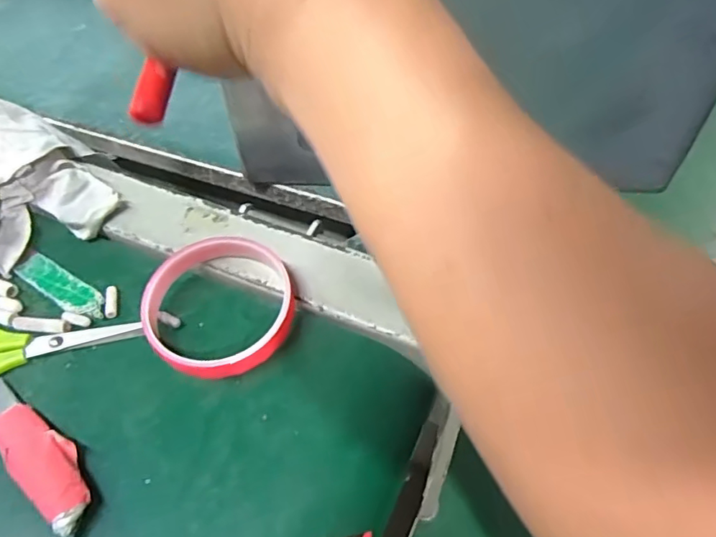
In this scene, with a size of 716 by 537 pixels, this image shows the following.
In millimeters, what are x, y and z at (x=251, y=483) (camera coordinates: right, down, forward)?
(-52, 104, 266)

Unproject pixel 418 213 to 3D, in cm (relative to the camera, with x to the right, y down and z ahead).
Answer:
(1.2, -1.1, 10.9)

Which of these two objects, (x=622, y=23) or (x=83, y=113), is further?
(x=83, y=113)

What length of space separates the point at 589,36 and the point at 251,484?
29.8 cm

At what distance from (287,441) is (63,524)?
10.7 centimetres

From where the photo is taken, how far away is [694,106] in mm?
331

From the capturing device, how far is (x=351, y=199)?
0.397ft

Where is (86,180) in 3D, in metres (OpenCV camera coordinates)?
(-0.188, -0.061, 0.382)

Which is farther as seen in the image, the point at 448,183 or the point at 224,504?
the point at 224,504

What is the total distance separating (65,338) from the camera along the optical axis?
1.052 feet

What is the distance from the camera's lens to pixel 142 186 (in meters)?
0.387

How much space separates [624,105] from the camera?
0.335 meters

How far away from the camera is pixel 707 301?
0.292 ft

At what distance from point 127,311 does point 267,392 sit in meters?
0.107

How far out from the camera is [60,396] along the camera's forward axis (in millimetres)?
301

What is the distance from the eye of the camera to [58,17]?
0.573 metres

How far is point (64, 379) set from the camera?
1.009 feet

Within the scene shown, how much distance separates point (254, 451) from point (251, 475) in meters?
0.012

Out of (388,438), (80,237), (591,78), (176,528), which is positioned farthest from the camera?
(80,237)

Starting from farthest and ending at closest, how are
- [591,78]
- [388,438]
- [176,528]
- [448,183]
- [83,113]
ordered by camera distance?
[83,113]
[591,78]
[388,438]
[176,528]
[448,183]

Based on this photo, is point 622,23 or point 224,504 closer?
point 224,504

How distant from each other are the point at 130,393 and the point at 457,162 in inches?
10.06

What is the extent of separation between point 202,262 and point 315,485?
15.5 cm
